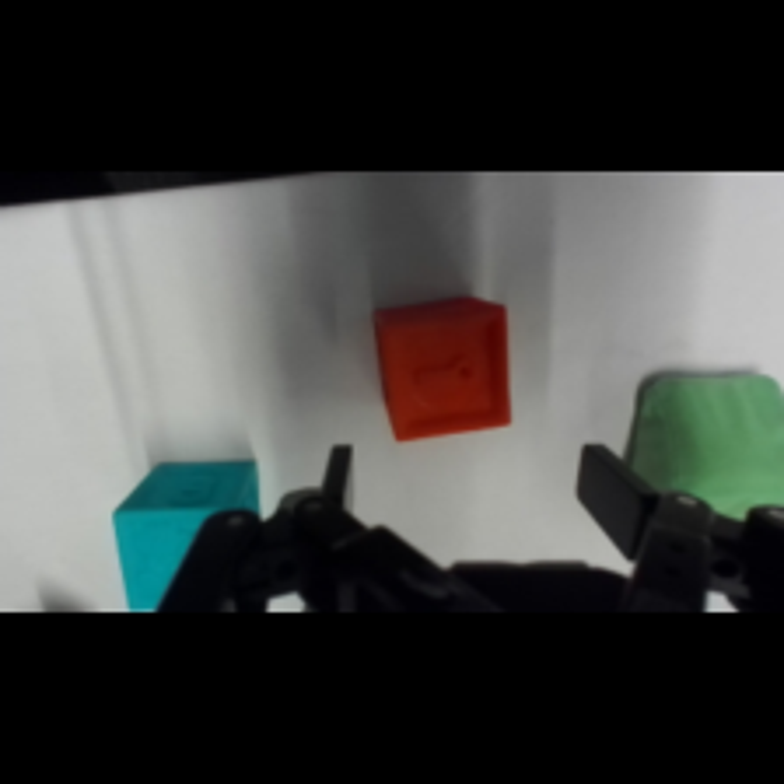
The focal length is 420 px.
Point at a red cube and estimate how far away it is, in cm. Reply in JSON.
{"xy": [446, 365], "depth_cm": 19.0}
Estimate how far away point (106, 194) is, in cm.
20.4
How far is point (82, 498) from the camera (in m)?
0.244
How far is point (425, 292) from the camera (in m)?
0.229
